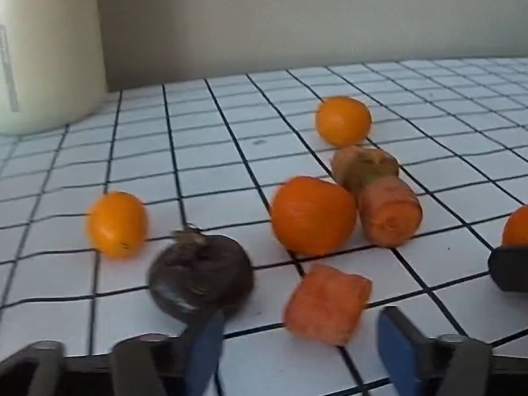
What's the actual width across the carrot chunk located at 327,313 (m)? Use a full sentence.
From the image, the width of the carrot chunk located at 327,313 is estimated at 0.026 metres.
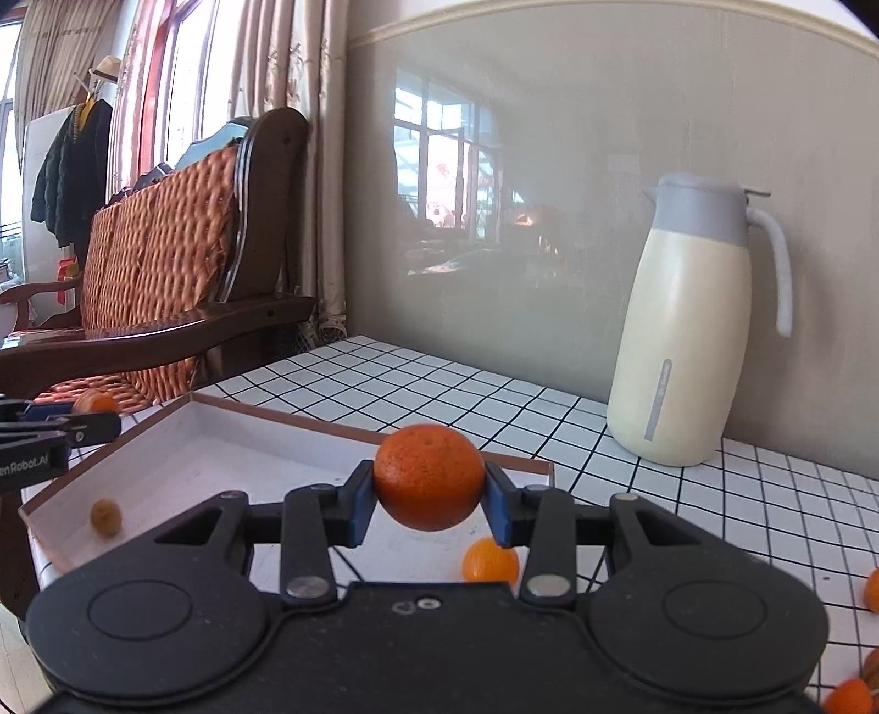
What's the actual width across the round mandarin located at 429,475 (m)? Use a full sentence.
From the image, the width of the round mandarin located at 429,475 is estimated at 0.034 metres.
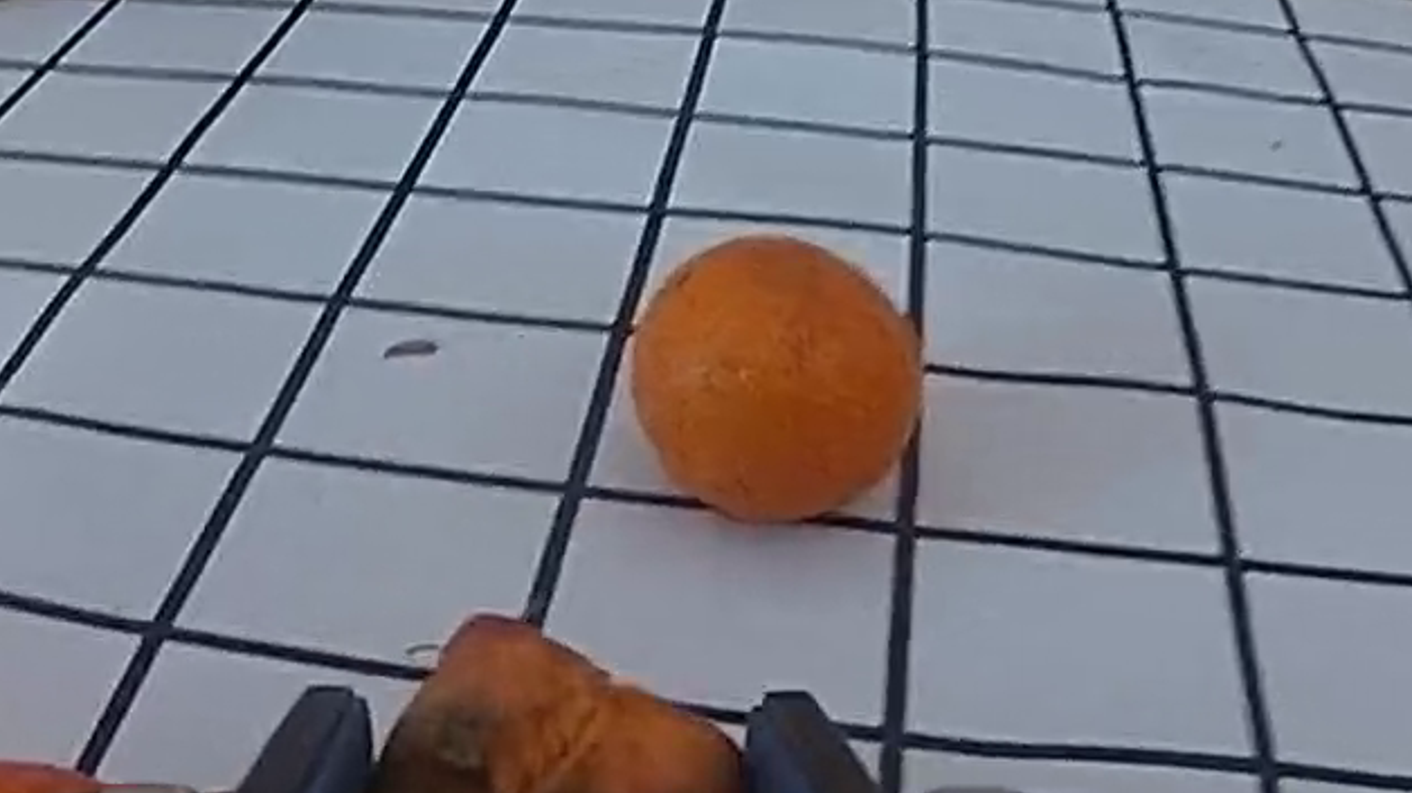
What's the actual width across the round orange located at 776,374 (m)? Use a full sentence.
From the image, the width of the round orange located at 776,374 is estimated at 0.041 metres.
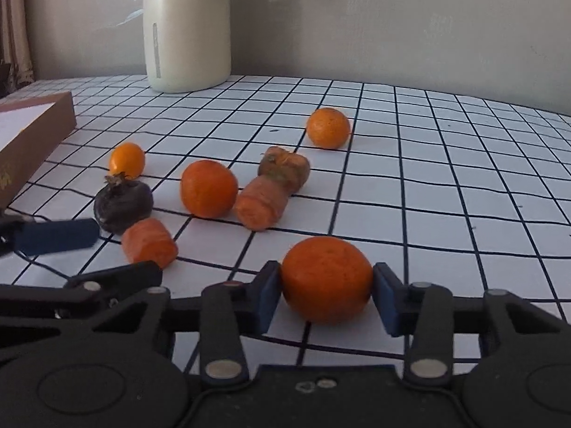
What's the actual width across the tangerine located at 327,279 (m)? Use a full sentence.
From the image, the width of the tangerine located at 327,279 is estimated at 0.035 metres.
